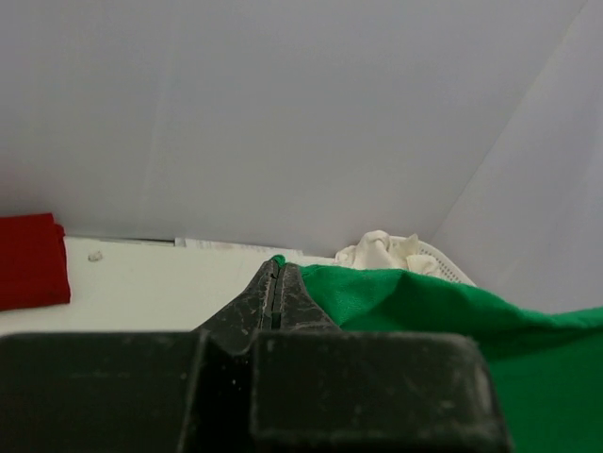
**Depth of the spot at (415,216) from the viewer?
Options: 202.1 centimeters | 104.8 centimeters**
104.8 centimeters

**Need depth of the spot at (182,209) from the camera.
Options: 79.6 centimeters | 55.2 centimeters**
79.6 centimeters

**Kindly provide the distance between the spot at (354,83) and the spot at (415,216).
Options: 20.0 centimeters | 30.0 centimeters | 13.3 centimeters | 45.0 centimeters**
45.0 centimeters

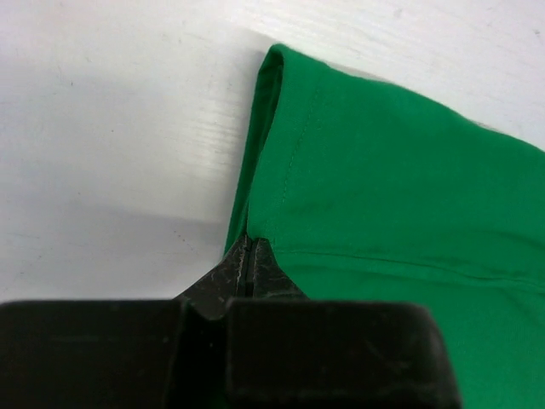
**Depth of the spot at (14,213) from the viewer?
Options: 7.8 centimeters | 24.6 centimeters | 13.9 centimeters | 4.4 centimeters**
13.9 centimeters

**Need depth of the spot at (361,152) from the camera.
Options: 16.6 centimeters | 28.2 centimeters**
16.6 centimeters

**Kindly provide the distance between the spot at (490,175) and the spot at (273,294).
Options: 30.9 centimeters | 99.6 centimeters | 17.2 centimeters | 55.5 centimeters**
17.2 centimeters

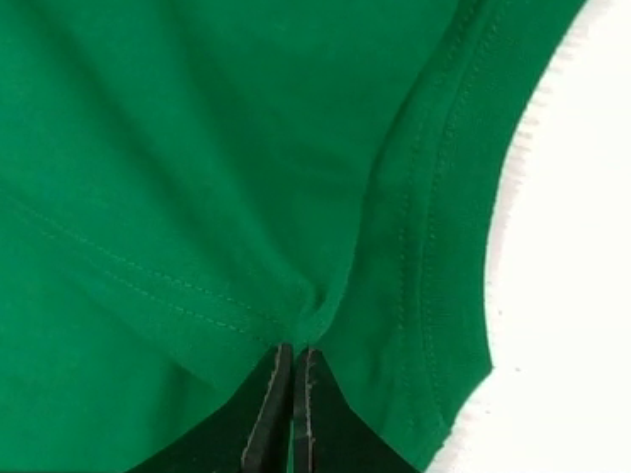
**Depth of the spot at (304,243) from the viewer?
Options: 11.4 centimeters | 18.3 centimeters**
18.3 centimeters

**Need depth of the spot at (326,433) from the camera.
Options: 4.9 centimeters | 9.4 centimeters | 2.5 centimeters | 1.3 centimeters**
9.4 centimeters

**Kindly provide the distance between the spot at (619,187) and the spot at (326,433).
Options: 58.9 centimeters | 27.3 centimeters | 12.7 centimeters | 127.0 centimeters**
12.7 centimeters

